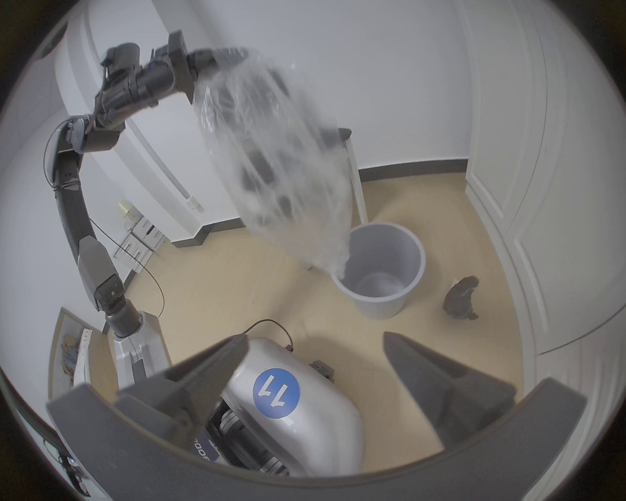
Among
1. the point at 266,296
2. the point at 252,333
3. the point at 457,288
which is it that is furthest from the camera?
the point at 266,296

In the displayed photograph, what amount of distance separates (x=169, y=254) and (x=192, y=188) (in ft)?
3.561

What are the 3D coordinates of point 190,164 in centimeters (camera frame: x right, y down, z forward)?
(-75.2, -52.8, 82.3)

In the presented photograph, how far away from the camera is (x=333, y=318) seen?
56.6 centimetres

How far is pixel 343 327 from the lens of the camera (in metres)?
0.532

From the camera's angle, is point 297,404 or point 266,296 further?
point 266,296

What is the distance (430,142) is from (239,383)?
123.7cm

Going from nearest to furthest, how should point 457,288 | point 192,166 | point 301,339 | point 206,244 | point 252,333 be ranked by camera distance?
point 457,288 < point 301,339 < point 252,333 < point 192,166 < point 206,244

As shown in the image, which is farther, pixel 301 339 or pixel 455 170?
pixel 455 170

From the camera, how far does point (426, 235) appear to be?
24.39 inches

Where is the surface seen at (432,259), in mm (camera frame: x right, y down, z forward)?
(451, 31, 551)

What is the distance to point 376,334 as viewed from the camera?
48.0 centimetres

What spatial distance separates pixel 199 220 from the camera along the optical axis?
124.8cm

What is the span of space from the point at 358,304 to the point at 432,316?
275 millimetres

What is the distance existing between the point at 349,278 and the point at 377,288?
120 mm

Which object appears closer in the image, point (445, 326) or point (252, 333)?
point (445, 326)

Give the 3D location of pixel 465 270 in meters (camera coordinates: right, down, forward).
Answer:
(0.545, 0.072, 0.471)

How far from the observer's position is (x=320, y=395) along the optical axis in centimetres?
24.2

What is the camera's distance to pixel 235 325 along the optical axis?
68.8 centimetres

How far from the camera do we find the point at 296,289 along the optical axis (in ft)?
2.291

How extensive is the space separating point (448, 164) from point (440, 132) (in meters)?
0.206

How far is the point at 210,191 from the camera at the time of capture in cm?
96.8

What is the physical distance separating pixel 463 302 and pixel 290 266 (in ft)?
2.224
